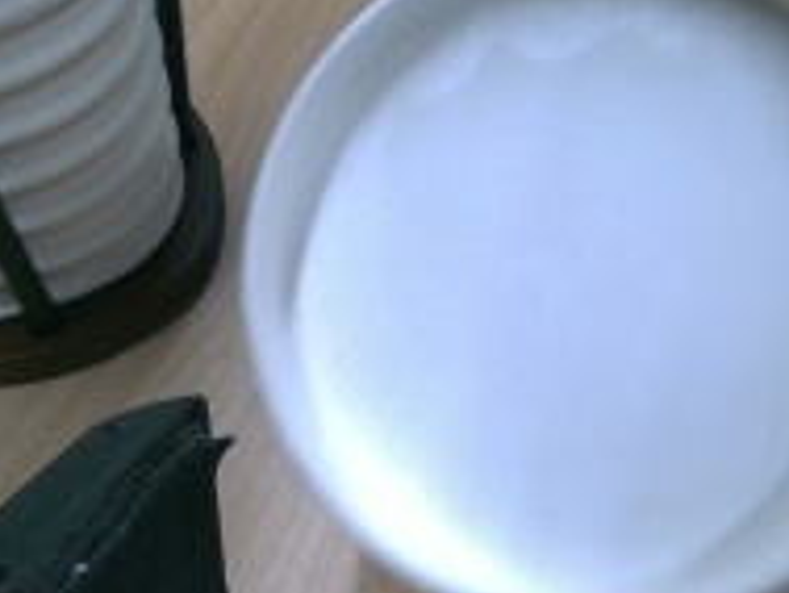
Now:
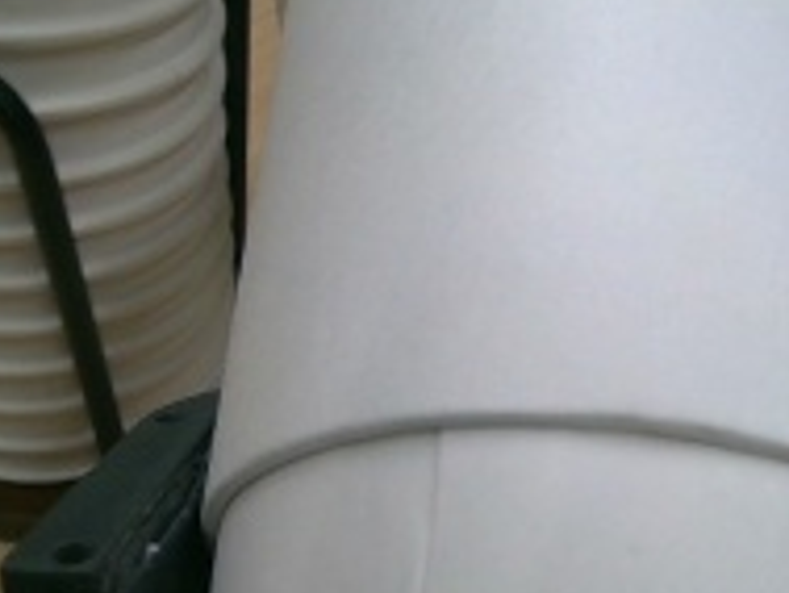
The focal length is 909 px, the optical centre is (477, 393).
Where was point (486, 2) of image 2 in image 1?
out of view
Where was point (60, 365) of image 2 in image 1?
out of view
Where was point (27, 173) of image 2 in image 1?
out of view
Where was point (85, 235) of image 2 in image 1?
out of view
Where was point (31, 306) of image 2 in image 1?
out of view
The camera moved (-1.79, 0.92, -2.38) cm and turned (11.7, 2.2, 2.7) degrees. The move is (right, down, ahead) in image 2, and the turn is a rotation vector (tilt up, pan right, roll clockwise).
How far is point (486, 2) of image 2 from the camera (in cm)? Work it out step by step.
Match in image 1: out of view, so can't triangulate
Estimated depth ≈ 6.8 cm
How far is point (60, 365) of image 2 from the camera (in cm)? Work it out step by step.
Match in image 1: out of view, so can't triangulate
Estimated depth ≈ 19.6 cm
